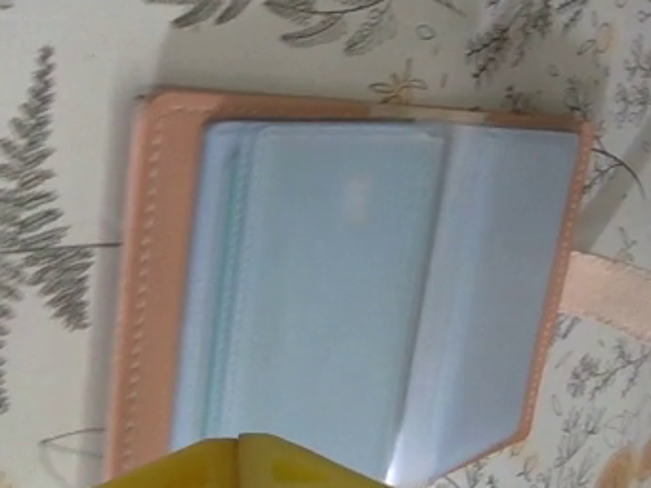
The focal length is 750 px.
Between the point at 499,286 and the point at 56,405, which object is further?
the point at 499,286

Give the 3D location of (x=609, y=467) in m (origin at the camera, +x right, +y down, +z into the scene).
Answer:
(0.121, 0.096, 0.343)

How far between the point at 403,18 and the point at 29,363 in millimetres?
108

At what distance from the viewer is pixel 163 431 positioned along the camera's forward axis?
0.461 feet

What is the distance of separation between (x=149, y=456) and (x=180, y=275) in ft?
0.119

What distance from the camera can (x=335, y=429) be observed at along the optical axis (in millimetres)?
174

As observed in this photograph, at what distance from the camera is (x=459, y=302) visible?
0.197 m

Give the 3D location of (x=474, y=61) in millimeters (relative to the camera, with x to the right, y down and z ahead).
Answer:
(37, -46, 192)

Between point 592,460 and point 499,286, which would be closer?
point 499,286

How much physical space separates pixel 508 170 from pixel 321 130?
0.239 ft

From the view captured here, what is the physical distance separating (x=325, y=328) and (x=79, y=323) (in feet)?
0.178

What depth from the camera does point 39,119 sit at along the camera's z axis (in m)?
0.113

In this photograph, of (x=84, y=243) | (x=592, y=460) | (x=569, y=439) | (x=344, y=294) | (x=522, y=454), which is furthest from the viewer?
(x=592, y=460)

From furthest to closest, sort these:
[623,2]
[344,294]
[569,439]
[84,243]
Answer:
[569,439], [623,2], [344,294], [84,243]

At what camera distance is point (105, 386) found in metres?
0.138

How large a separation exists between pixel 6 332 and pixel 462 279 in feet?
0.380

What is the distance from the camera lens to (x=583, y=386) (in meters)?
0.298

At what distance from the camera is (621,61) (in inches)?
9.75

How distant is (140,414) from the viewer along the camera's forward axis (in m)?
0.137

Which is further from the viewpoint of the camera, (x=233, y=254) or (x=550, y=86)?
(x=550, y=86)

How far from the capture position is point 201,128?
12.8cm

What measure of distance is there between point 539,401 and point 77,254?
196mm

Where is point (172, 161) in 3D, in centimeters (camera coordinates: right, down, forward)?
(-2.7, -1.4, 12.6)
